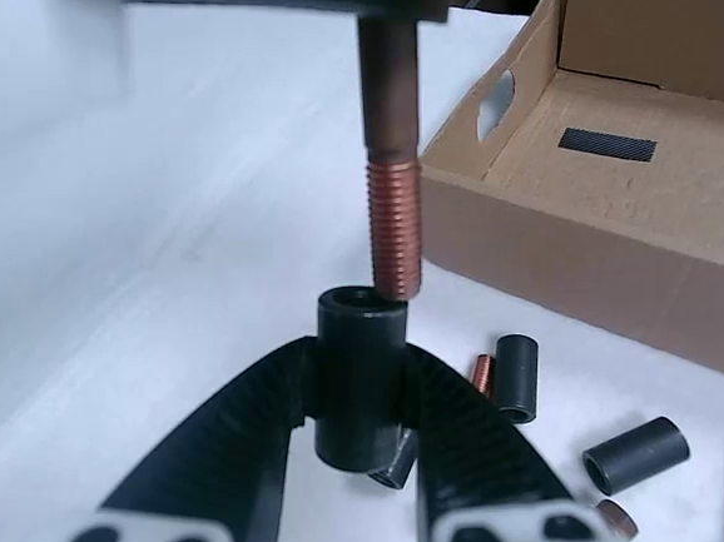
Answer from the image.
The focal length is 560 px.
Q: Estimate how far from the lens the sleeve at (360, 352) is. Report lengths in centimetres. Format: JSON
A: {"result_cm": 12.3}
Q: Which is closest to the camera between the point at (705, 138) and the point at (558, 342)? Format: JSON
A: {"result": "point at (558, 342)"}
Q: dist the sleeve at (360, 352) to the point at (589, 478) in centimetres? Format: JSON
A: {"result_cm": 13.9}
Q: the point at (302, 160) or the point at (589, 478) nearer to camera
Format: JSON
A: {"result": "point at (589, 478)"}
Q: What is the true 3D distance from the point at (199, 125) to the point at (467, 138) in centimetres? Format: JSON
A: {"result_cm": 20.9}
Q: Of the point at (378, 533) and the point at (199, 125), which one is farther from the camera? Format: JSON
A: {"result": "point at (199, 125)"}
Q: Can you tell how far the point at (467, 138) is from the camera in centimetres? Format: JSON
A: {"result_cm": 28.7}
